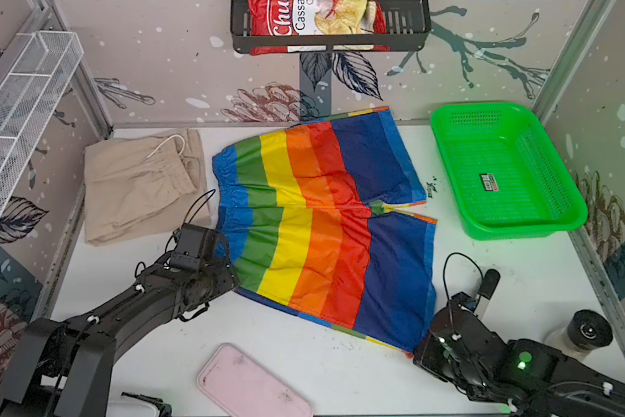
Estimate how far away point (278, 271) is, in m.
0.936
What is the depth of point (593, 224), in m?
1.044
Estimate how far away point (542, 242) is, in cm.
101.5
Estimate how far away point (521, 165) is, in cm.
114.1
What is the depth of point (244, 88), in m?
1.217
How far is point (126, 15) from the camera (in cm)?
104.9
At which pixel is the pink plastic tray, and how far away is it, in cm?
(252, 396), 77.6 cm
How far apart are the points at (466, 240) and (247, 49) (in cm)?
63.9
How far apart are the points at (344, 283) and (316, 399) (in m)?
0.227
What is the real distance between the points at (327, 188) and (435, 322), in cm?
44.6
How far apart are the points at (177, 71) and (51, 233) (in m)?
0.492
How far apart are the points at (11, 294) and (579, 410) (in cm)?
96.3
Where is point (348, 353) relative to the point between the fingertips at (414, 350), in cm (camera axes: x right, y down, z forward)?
-12.3, 1.0, 0.6
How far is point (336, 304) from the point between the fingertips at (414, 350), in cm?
16.7
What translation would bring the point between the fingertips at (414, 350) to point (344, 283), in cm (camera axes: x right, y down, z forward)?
-12.1, -9.8, 9.5
